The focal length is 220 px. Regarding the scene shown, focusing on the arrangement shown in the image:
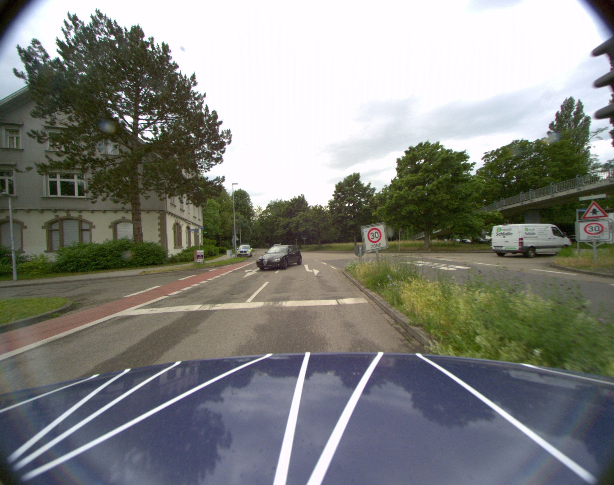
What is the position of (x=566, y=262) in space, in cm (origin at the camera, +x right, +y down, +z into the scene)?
(1222, 85, 1020)

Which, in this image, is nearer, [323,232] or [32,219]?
[32,219]

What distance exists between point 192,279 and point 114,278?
5247mm

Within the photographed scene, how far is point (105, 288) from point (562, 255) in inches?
888

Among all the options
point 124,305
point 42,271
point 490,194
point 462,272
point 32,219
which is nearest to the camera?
point 124,305

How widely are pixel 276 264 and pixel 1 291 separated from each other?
40.9ft

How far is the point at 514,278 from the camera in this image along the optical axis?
8573 millimetres

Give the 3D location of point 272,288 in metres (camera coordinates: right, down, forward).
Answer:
(-1.34, 1.61, 8.03)

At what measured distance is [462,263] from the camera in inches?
542

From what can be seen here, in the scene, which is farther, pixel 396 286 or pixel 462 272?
pixel 462 272

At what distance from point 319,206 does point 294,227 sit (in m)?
6.54

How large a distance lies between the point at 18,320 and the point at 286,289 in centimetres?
649

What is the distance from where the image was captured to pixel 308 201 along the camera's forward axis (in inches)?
2231

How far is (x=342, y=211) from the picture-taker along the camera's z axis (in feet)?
114

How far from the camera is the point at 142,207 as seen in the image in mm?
18485

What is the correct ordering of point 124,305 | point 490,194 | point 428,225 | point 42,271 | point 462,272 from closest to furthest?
1. point 124,305
2. point 462,272
3. point 42,271
4. point 428,225
5. point 490,194

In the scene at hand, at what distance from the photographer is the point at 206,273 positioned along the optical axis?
13492mm

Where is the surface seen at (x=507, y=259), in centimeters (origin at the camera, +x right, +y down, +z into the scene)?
(1419, 104, 1539)

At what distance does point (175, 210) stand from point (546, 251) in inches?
1223

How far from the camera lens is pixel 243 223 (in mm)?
61069

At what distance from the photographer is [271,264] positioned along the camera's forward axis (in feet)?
39.1

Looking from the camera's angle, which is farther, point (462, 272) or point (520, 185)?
point (520, 185)

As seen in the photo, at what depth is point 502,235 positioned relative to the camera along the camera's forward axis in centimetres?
1510
